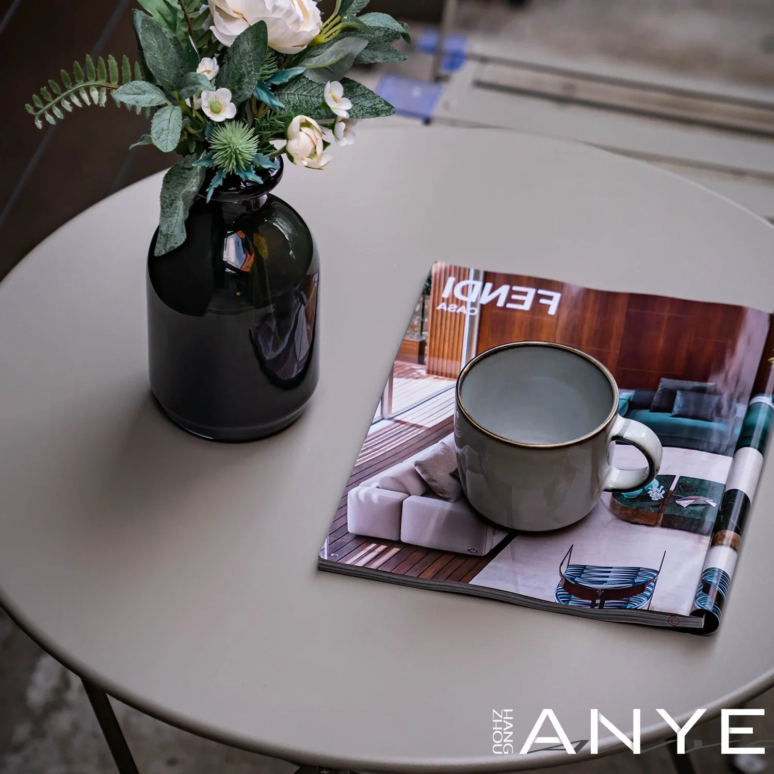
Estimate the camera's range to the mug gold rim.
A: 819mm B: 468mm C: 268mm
A

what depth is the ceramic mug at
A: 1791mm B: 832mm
B

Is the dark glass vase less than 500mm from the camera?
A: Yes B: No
B

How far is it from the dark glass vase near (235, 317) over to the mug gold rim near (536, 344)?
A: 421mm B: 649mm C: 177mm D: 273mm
C

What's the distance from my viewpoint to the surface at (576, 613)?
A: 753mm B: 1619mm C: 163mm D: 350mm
A

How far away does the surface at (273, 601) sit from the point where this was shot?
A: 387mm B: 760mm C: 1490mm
B

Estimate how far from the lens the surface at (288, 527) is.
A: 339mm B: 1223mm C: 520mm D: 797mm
D

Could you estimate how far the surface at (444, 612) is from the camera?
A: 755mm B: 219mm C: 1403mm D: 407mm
A

